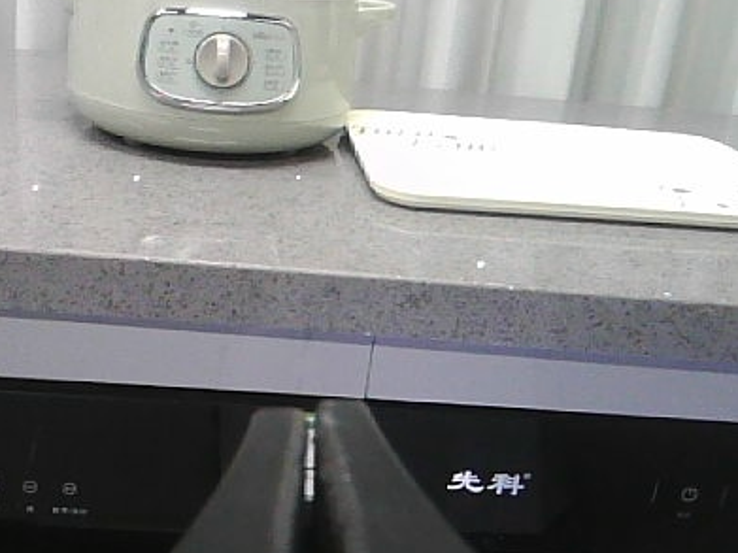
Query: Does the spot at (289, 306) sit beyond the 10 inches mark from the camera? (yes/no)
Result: Yes
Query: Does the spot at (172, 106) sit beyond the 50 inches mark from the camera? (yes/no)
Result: No
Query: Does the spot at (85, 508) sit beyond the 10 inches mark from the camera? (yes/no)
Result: Yes
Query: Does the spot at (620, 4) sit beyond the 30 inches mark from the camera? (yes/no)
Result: Yes
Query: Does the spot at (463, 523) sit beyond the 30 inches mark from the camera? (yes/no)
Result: No
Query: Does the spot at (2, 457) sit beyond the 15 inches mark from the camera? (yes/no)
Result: Yes
